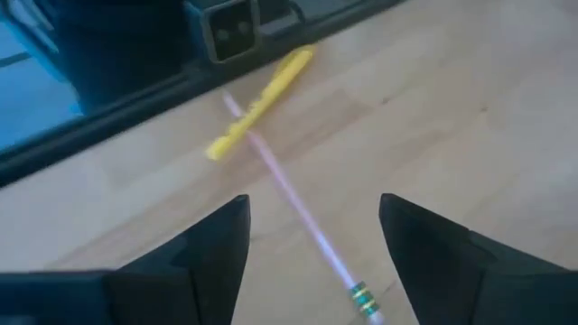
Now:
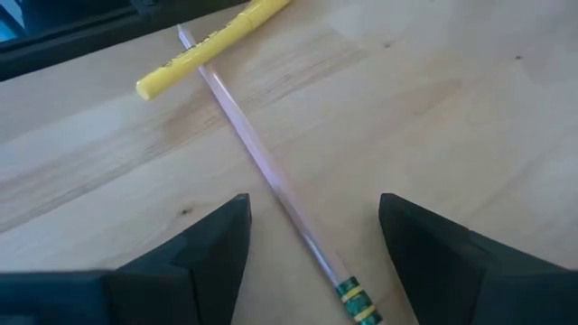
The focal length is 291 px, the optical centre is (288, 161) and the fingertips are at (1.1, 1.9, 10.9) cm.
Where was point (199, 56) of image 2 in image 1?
[248, 124]
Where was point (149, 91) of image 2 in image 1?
[217, 155]
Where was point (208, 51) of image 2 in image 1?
[253, 118]
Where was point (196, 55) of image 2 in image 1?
[246, 123]
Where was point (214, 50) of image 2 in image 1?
[256, 117]
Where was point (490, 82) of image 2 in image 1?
[463, 131]
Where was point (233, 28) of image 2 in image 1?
[267, 97]
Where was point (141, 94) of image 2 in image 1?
[210, 157]
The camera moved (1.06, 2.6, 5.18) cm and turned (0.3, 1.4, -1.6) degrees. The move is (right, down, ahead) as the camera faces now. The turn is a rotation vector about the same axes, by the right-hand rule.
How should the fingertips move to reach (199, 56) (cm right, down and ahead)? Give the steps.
Match in image 1: (248, 124)
Lens distortion: small
Without the rotation = (248, 124) rotated by (-0.3, -1.4, 1.6) degrees = (242, 124)
Parallax in y = 124 − 56 = 68 px
Pixels from centre = 124 − 161 = -37 px
Depth = (focal length × move down − pixels from centre × move ahead) / parallax = (291 × 2.6 − (-37) × 5.18) / 68 = (756.6 − (-191.66)) / 68 = 948.26 / 68 = 13.9 cm
Right of the camera = (x − centre x) × depth / focal length = (199 − 288) × 13.9 / 291 = -4.3 cm
Down from the camera = (y − centre y) × depth / focal length = (56 − 161) × 13.9 / 291 = -5.0 cm
Offset = (right, down, depth) − fingertips = (-4.3, -5.0, 13.9) − (1.1, 1.9, 10.9) = (-5.4, -6.9, 3.0) cm
Would closing now pinch that exact spot? no
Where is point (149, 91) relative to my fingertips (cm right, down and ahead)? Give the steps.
Match in image 1: (217, 155)
Lens distortion: small
Without the rotation = (217, 155) rotated by (-0.3, -1.4, 1.6) degrees = (210, 154)
Parallax in y = 154 − 91 = 63 px
Pixels from centre = 154 − 161 = -7 px
Depth = (focal length × move down − pixels from centre × move ahead) / parallax = (291 × 2.6 − (-7) × 5.18) / 63 = (756.6 − (-36.26)) / 63 = 792.86 / 63 = 12.6 cm
Right of the camera = (x − centre x) × depth / focal length = (149 − 288) × 12.6 / 291 = -6.0 cm
Down from the camera = (y − centre y) × depth / focal length = (91 − 161) × 12.6 / 291 = -3.0 cm
Offset = (right, down, depth) − fingertips = (-6.0, -3.0, 12.6) − (1.1, 1.9, 10.9) = (-7.1, -4.9, 1.7) cm
Would closing now pinch that exact spot? no
